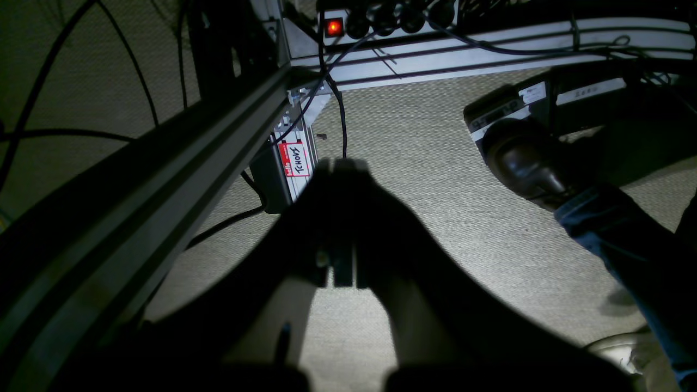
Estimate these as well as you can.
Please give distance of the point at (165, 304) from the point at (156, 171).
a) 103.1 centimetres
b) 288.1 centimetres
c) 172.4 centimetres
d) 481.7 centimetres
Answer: a) 103.1 centimetres
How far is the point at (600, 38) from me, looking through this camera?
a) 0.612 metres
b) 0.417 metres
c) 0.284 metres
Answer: b) 0.417 metres
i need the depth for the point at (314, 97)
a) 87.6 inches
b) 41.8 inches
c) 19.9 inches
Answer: c) 19.9 inches
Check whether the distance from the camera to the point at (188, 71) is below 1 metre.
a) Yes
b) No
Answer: a) Yes
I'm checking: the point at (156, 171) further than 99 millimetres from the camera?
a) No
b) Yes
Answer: b) Yes
